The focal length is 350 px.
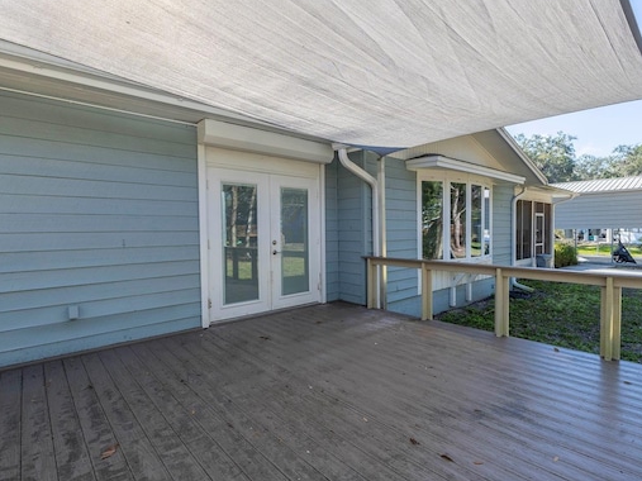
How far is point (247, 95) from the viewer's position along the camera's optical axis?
238 cm

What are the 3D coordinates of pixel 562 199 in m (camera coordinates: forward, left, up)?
(11.61, -8.30, 1.41)

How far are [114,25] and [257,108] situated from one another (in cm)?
108

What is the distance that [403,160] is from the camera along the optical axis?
5757mm

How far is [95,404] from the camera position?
8.31 feet

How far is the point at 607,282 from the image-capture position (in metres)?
3.05

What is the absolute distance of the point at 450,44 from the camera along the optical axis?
173cm

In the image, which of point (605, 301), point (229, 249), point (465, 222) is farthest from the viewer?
point (465, 222)

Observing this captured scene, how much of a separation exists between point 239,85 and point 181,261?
8.31ft

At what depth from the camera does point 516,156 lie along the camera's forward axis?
7343 millimetres

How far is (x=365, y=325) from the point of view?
436cm

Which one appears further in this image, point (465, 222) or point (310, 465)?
point (465, 222)

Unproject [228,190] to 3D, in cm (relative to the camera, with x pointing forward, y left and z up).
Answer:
(454, 119, 64)

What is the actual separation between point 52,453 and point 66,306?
1.87 metres

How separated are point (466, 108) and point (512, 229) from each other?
287 inches

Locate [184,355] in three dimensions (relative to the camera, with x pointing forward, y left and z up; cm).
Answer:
(347, 135, -113)

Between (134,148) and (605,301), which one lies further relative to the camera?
(134,148)

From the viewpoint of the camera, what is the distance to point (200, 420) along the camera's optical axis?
228 cm

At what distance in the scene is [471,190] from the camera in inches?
276

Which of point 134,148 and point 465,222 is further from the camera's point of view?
point 465,222

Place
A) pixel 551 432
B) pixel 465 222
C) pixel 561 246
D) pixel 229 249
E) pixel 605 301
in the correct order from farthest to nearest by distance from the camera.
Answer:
pixel 561 246 → pixel 465 222 → pixel 229 249 → pixel 605 301 → pixel 551 432

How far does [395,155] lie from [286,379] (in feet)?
13.0

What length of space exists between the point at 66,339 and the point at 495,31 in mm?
4271
